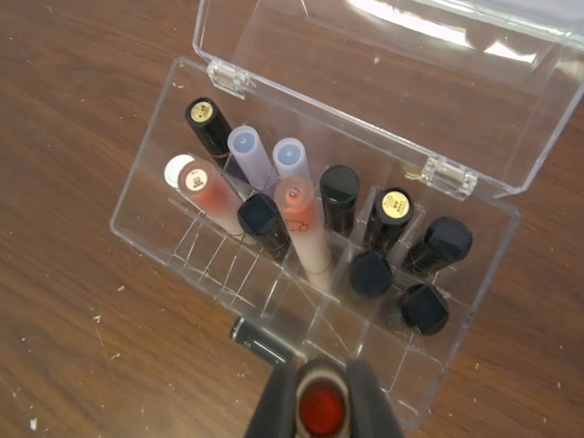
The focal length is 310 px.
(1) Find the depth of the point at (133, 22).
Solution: Approximately 14 inches.
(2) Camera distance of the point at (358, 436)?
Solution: It's about 3 inches away.
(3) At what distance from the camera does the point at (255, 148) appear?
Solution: Close to 7 inches.
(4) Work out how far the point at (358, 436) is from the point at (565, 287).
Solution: About 9 inches apart.
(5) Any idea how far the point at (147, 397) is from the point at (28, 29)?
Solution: Roughly 16 inches.
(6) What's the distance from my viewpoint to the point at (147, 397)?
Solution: 9 inches or so.
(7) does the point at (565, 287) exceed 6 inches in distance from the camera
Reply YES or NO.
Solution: YES.
